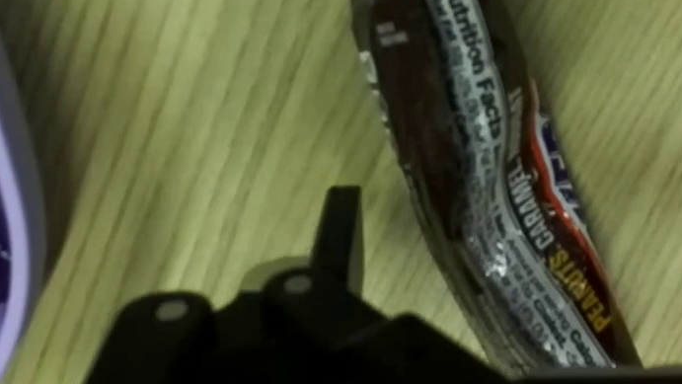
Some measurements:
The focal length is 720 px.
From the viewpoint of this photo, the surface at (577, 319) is 15.3 cm away.
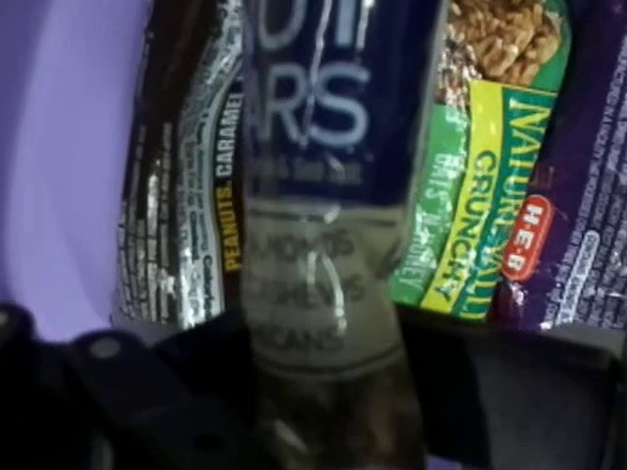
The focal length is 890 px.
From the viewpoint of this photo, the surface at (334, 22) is 12.1 cm away.
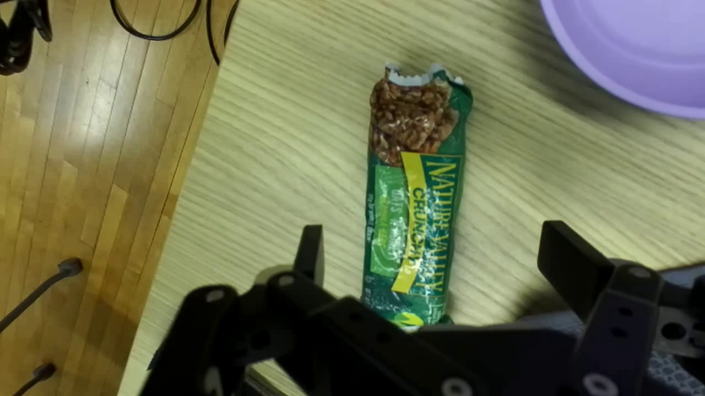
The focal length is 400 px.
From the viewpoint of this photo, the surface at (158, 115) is 109.2 cm away.
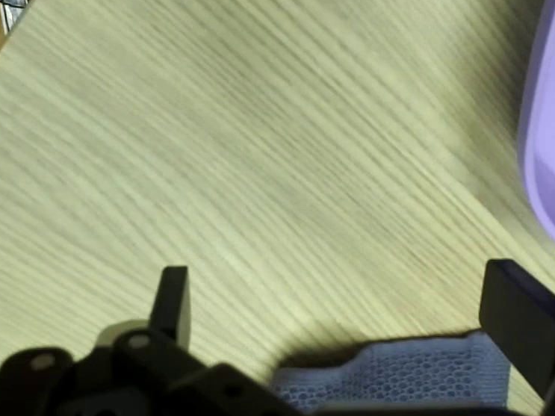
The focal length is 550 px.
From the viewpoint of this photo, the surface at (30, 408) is 8.8 cm away.
